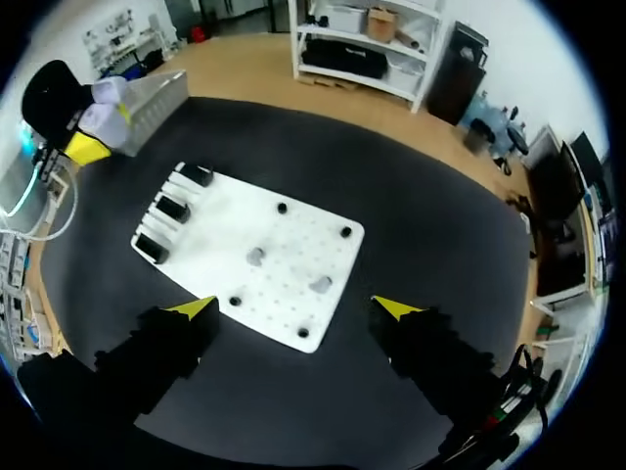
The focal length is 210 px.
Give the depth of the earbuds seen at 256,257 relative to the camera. 202 millimetres from the camera.
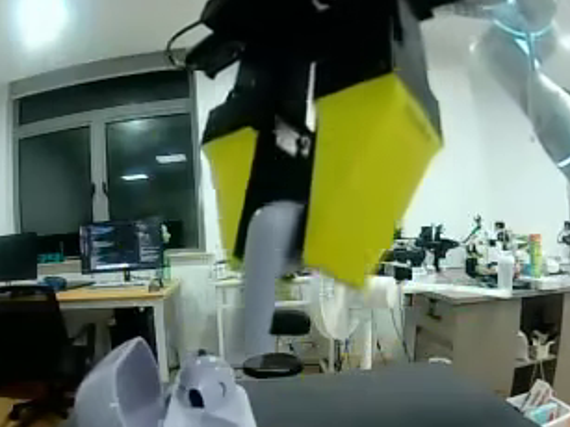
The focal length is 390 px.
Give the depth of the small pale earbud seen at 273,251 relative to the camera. 74 millimetres from the camera.
